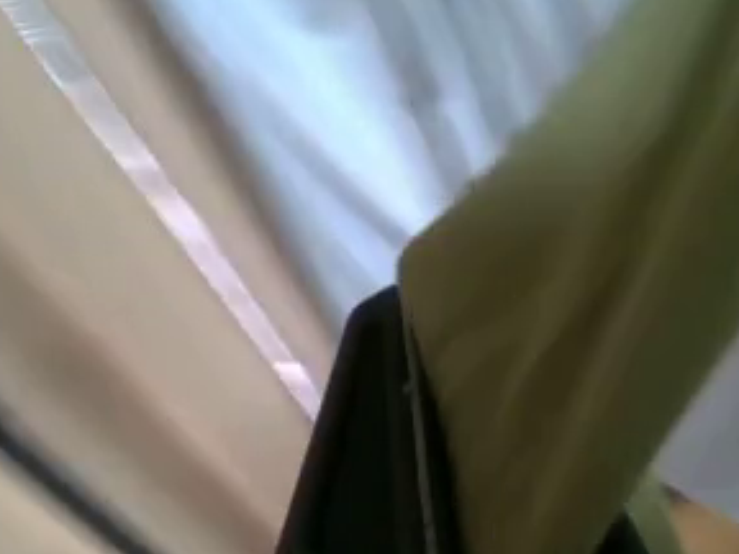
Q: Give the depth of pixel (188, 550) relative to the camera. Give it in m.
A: Roughly 0.786 m.
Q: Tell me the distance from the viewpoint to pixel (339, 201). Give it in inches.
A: Estimated at 23.4 in.
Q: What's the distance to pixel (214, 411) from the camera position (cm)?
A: Roughly 73.2 cm from the viewpoint.
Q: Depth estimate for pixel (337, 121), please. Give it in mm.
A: That's 539 mm.
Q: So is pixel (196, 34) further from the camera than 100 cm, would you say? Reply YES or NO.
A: NO
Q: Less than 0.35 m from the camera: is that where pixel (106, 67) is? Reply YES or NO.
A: NO
